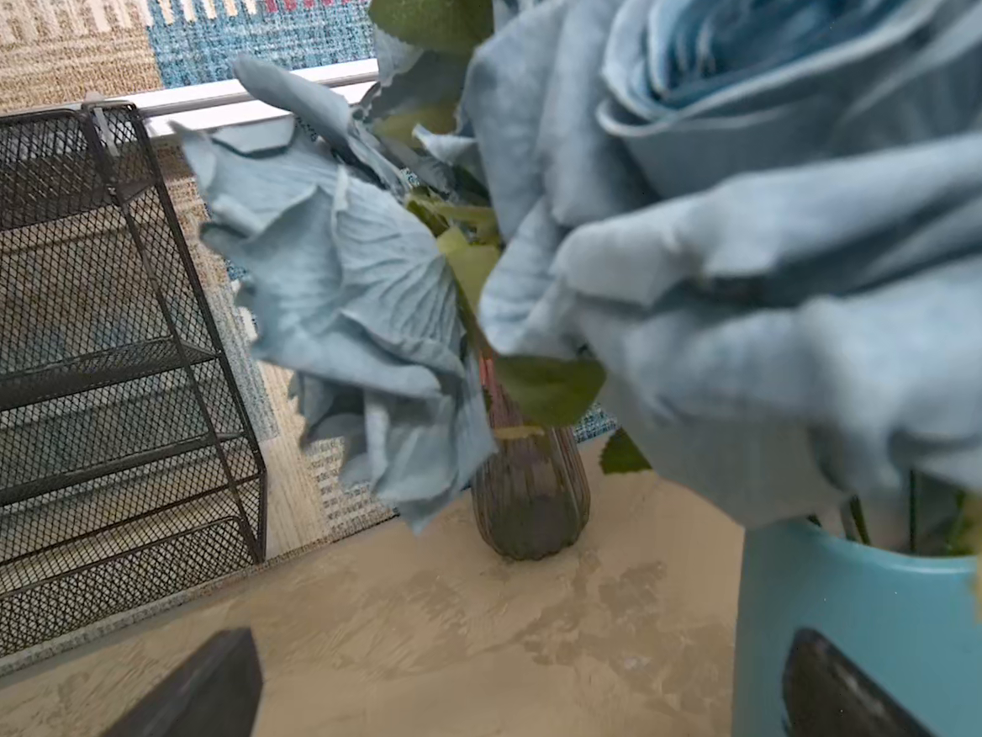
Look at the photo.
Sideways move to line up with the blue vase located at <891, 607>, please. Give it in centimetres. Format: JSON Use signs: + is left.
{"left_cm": -9.3}
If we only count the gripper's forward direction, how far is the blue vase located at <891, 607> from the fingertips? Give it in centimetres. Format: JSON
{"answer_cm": 3.5}
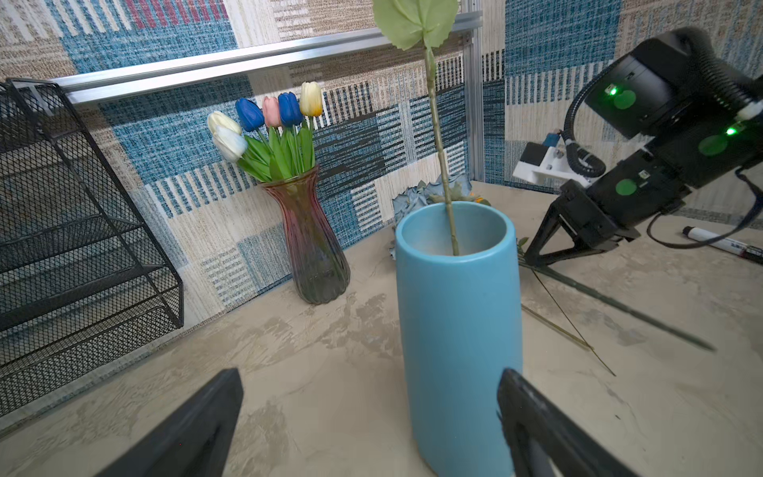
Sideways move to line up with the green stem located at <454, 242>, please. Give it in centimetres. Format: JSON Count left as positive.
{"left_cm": -6.2}
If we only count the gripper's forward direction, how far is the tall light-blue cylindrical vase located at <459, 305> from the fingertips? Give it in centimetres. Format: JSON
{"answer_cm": 5.1}
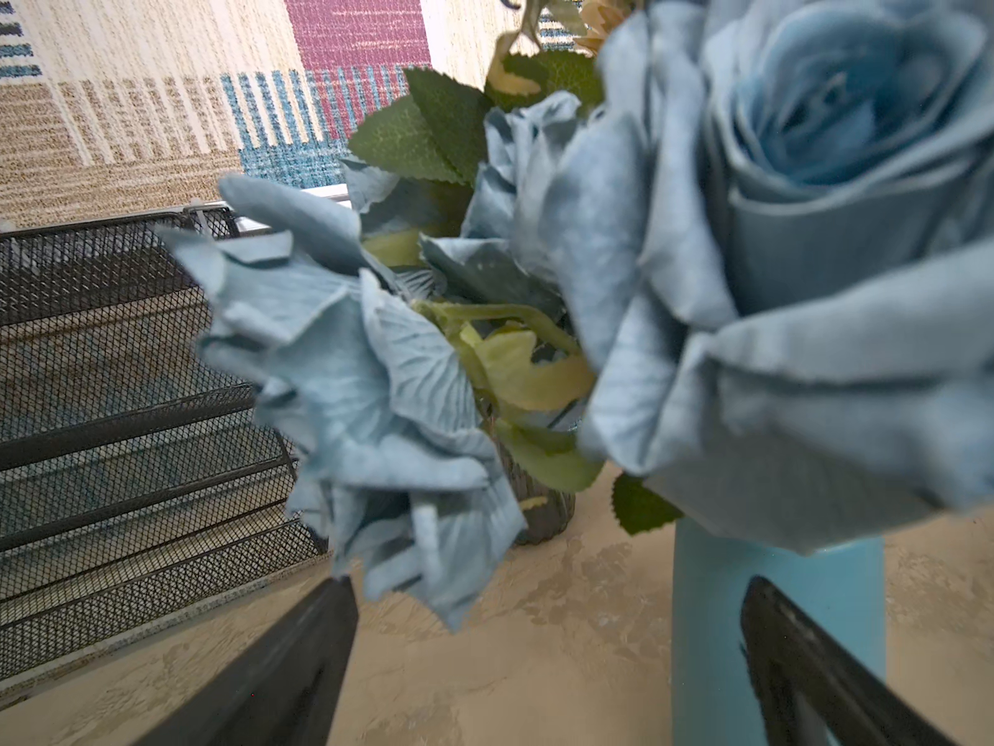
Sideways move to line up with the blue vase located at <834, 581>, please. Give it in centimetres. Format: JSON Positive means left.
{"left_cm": -9.6}
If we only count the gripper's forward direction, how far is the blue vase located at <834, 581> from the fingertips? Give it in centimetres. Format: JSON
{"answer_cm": 3.1}
